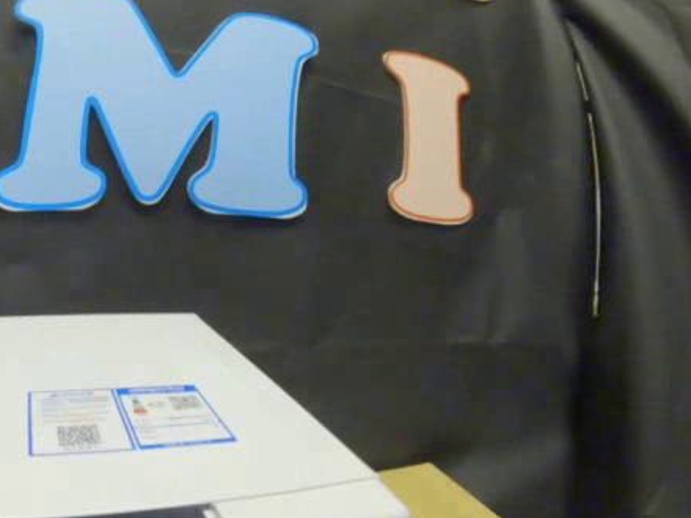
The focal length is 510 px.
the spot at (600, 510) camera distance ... 80.4 centimeters.
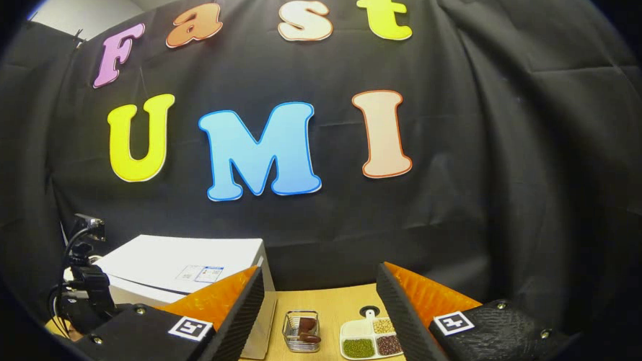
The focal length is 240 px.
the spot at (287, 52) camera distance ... 60.5 centimeters.
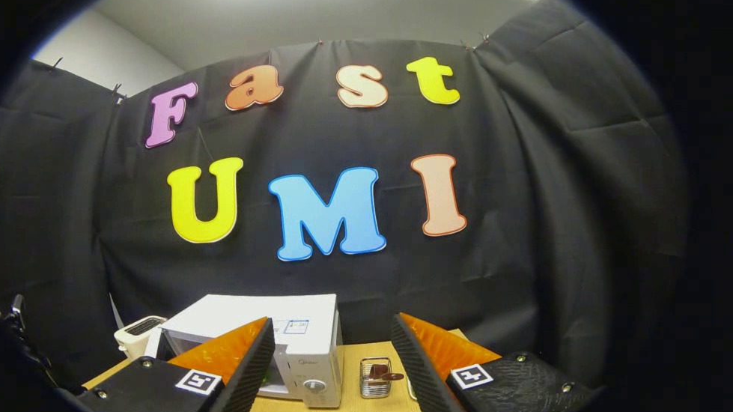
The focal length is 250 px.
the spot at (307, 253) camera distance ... 70.0 centimeters.
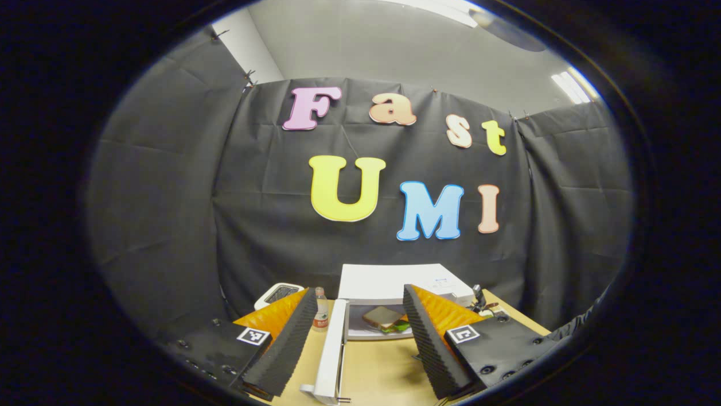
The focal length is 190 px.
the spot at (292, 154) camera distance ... 78.8 centimeters.
